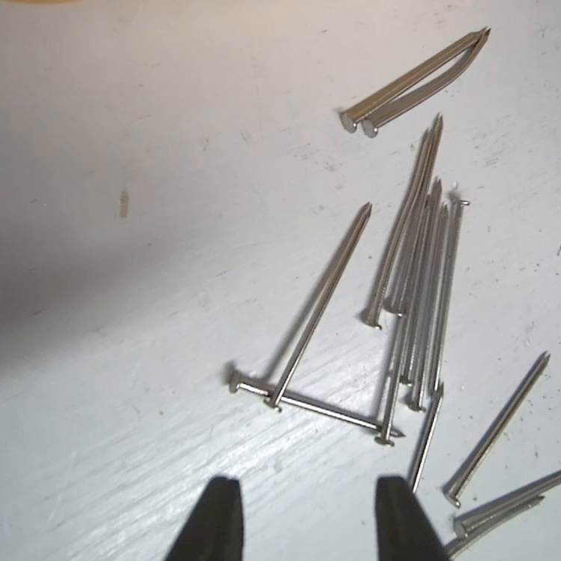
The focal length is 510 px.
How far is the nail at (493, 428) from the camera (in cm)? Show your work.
Real span ≈ 7.1 cm
Endpoints: (449, 499), (540, 354)
Apparent span = sqrt((540 - 449)^2 + (499 - 354)^2) = 171 px
Depth = focal length * real span / apparent span = 510 * 7.1 / 171 = 21.2 cm
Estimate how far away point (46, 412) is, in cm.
14.1
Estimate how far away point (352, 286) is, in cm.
18.4
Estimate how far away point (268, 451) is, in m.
0.17
